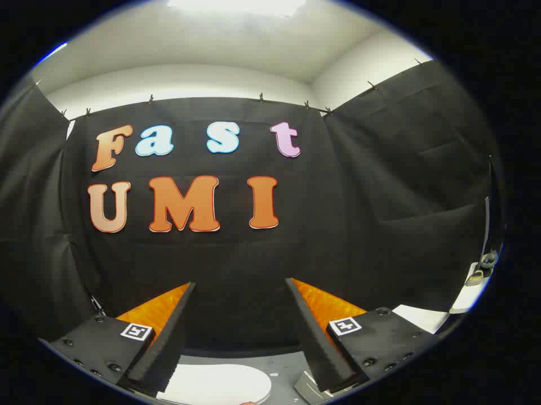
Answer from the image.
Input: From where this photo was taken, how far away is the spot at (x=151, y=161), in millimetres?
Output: 860 millimeters
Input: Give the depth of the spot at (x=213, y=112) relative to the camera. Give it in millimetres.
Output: 1053 millimeters
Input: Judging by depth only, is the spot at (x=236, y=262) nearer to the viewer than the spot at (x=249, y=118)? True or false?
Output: true
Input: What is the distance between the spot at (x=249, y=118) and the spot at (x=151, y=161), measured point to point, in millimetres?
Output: 699 millimeters
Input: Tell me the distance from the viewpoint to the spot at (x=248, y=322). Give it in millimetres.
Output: 879 millimeters
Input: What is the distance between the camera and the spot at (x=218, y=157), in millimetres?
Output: 987 millimeters
